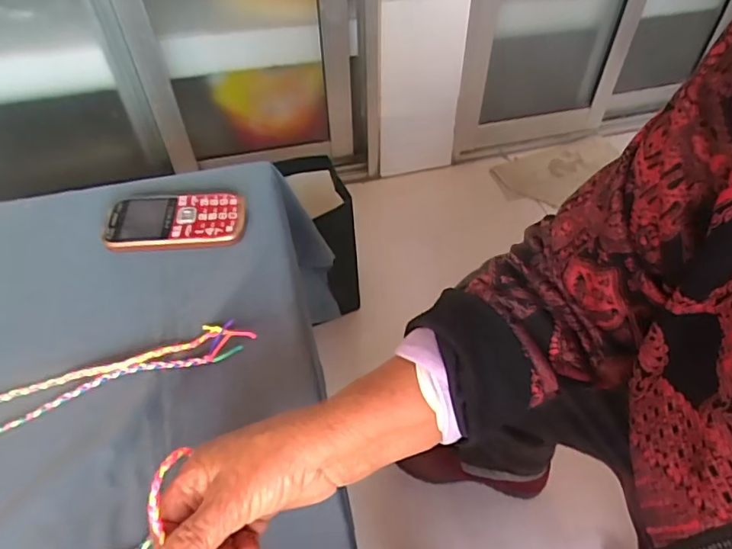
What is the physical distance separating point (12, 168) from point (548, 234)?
1068 millimetres

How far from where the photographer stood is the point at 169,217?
54.3 cm

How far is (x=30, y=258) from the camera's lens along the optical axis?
525mm

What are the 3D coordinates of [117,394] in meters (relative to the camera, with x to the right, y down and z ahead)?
(-0.193, 0.094, 0.432)

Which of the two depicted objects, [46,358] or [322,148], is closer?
[46,358]

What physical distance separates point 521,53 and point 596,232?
39.96 inches

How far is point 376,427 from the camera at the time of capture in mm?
319

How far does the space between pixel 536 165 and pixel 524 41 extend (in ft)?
0.921

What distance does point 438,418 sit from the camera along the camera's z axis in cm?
33.4

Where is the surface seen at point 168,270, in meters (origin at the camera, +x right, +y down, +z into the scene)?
(-0.185, -0.004, 0.519)

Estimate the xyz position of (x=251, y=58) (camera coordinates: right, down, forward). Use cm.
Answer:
(-23.5, -44.7, 112.4)

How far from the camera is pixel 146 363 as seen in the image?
1.460ft

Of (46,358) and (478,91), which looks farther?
(478,91)

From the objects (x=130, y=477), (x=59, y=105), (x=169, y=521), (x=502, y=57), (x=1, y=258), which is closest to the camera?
(x=169, y=521)

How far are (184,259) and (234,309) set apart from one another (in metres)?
0.086

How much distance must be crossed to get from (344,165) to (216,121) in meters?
0.300

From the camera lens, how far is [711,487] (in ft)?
0.774

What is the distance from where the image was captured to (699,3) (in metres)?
1.233

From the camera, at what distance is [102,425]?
0.415 meters

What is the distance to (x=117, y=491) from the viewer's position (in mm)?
383

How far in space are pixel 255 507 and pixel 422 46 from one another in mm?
1139

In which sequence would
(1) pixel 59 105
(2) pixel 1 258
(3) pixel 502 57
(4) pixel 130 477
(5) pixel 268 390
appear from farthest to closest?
(3) pixel 502 57 → (1) pixel 59 105 → (2) pixel 1 258 → (5) pixel 268 390 → (4) pixel 130 477

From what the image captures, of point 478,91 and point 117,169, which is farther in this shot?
point 478,91
